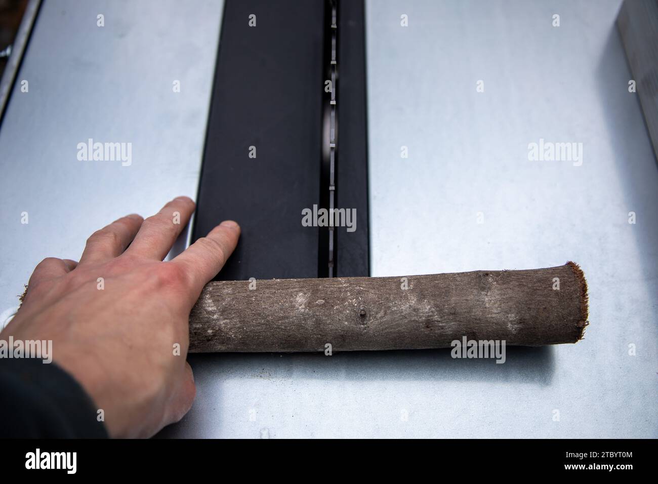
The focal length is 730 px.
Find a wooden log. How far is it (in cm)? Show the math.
Pixel: (390, 311)
Opposite edges: (190, 321), (584, 301)
Span in the image = √((584 - 190)² + (321 - 301)²) = 395 px
True span ≈ 22.5 cm
Depth = focal length × true span / span in the image = 730 × 22.5 / 395 = 41.6 cm
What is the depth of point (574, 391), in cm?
43.9
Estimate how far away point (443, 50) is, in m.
0.58
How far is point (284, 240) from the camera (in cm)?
48.2
